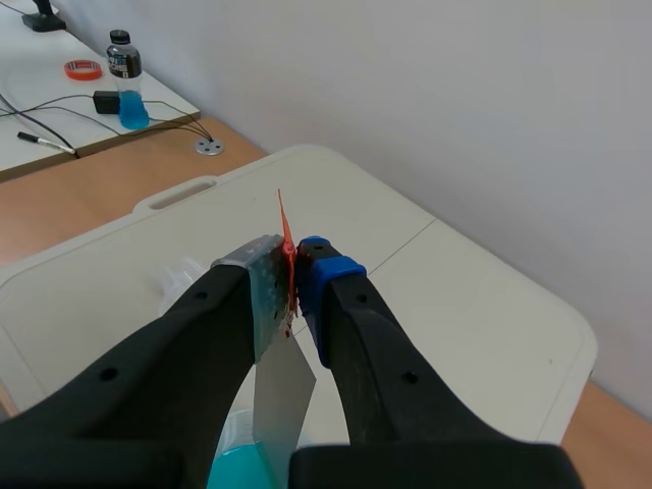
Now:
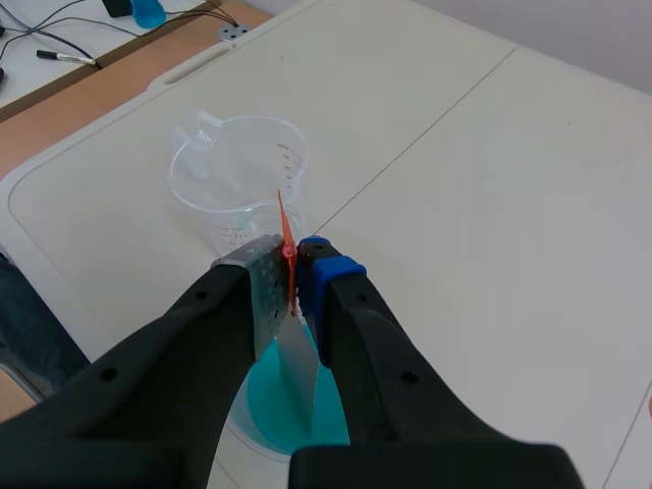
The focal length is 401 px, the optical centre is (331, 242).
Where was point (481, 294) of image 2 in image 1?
hidden
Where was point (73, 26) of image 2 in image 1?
[58, 115]
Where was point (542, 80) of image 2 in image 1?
[451, 250]
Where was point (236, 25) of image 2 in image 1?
[211, 140]
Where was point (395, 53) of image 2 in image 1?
[344, 210]
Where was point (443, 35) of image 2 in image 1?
[382, 200]
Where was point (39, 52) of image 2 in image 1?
[20, 133]
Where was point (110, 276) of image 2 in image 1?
hidden
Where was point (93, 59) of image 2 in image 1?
[73, 149]
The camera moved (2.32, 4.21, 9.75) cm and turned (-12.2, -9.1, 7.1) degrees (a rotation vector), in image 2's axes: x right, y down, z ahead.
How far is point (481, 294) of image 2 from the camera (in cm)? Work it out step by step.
Same point in image 1: hidden, so can't triangulate
Estimated depth ≈ 30.1 cm
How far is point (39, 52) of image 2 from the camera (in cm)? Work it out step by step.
Same point in image 1: (20, 133)
Lens distortion: too large to triangulate
Estimated depth ≈ 83.4 cm
